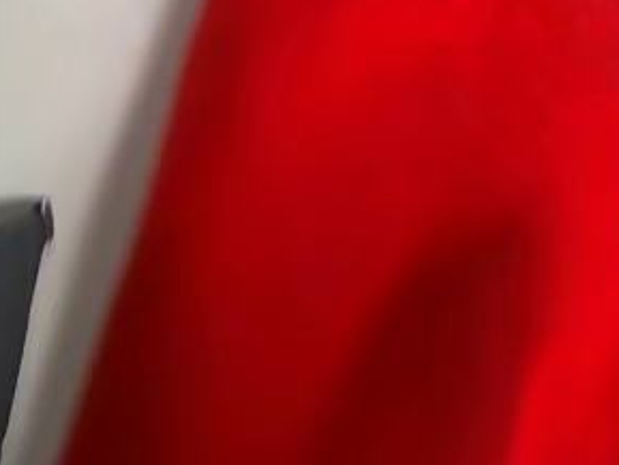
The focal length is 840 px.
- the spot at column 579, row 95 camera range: 152 millimeters
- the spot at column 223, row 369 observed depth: 99 millimeters
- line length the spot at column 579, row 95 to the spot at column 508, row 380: 63 millimeters
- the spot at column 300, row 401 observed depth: 100 millimeters
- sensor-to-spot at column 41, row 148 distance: 103 millimeters
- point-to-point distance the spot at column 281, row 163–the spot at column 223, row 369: 28 millimeters
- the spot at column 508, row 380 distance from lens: 113 millimeters
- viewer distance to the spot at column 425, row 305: 112 millimeters
